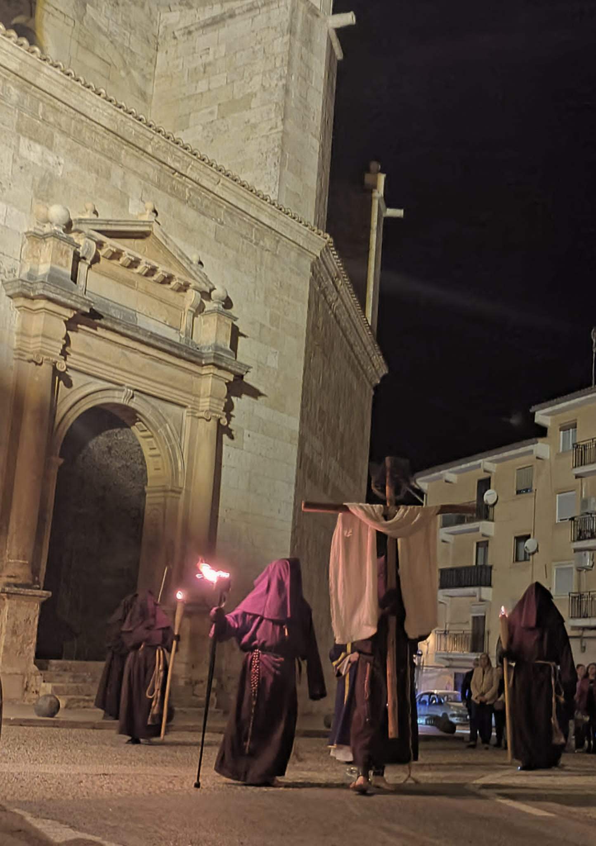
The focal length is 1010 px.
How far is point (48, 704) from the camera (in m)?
10.516
